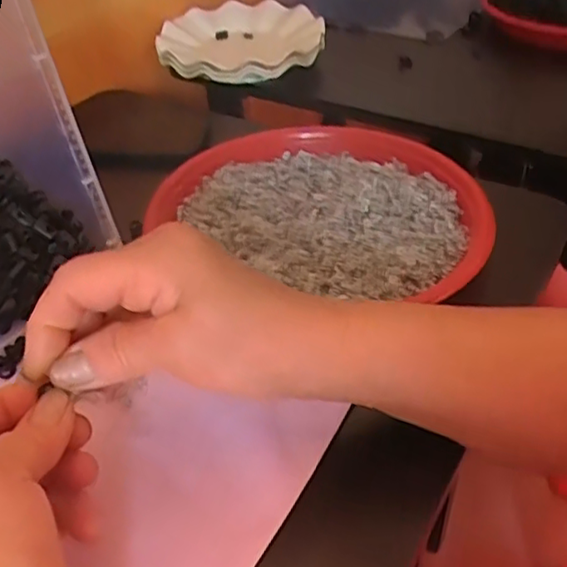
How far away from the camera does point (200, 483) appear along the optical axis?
0.319 m

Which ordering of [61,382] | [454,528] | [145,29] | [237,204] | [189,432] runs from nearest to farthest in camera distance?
1. [61,382]
2. [189,432]
3. [237,204]
4. [145,29]
5. [454,528]

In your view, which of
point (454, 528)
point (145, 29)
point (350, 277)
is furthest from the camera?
point (454, 528)

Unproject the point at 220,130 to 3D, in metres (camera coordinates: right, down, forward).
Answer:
(-0.063, -0.152, 0.631)

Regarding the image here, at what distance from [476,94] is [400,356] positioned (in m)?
0.643

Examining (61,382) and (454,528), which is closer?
(61,382)

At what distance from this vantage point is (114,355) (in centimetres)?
26.0

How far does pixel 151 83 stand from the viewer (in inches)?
27.20

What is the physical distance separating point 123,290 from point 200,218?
0.690ft

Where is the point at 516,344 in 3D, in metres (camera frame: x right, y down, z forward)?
(0.105, 0.028, 0.285)

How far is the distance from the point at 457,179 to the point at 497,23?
340mm

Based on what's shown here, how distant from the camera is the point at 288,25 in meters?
0.720

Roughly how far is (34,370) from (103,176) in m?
0.334

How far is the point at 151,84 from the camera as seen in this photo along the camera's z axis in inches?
27.22

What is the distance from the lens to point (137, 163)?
0.556 metres

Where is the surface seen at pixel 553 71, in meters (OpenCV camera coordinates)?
(0.313, -0.246, 0.732)

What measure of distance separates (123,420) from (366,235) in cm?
20.1

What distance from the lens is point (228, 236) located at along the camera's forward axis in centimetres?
44.2

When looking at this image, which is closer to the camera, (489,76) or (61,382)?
(61,382)

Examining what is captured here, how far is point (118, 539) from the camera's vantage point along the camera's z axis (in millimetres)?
294

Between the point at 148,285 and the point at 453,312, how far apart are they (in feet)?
0.465

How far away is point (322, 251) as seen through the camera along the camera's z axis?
1.396ft

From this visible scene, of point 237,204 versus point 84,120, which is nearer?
point 237,204
